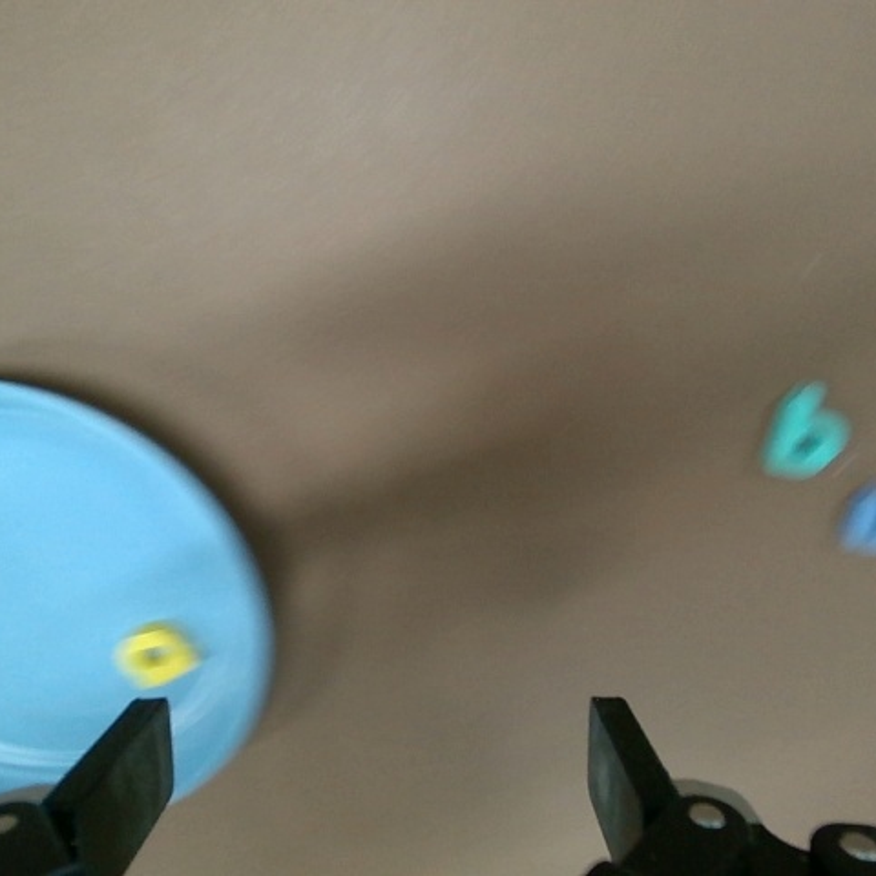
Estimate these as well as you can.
- Gripper-to-blue plate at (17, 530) alignment offset, please. (in cm) Number only. Positive means right and down.
= (-14.9, -2.0)
- Report the distance the blue plate lies ahead of the fingertips along the gripper's heading. (in cm) Number only.
= 11.0
